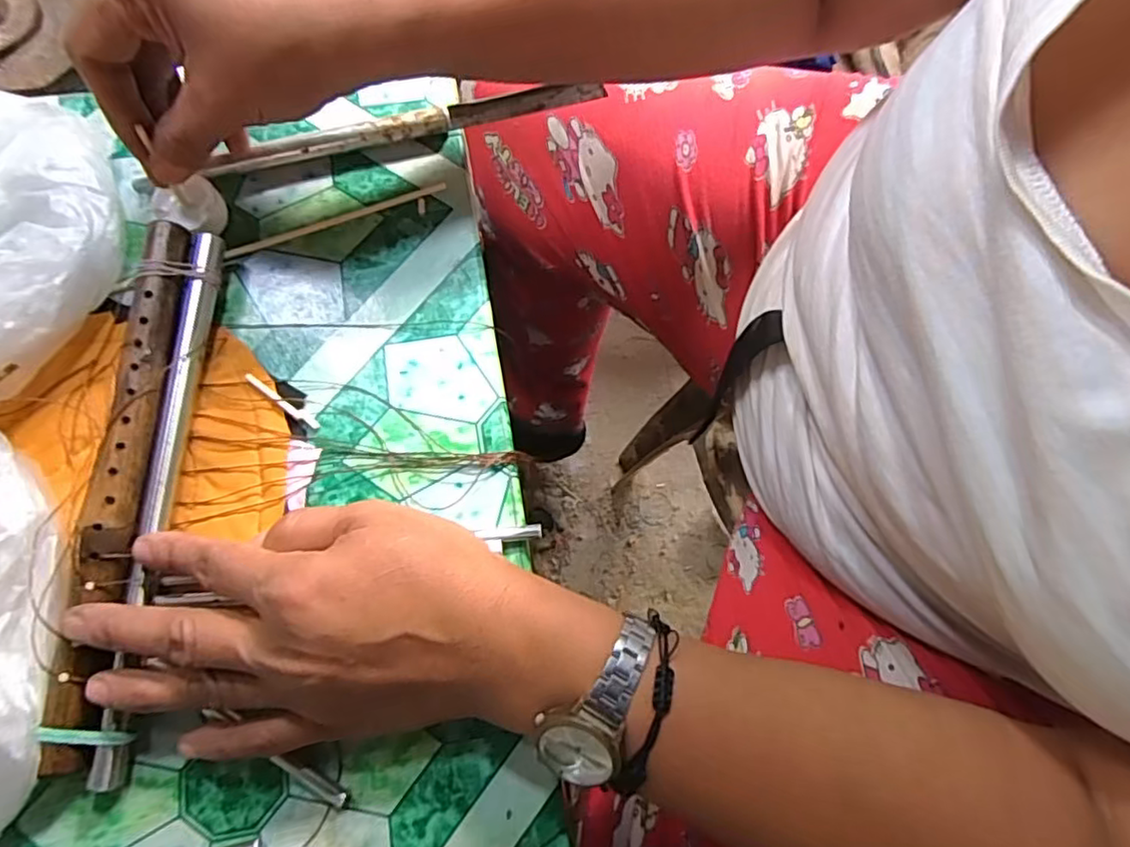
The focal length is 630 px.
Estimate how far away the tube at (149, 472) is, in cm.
27.1
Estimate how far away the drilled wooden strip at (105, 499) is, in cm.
26.3
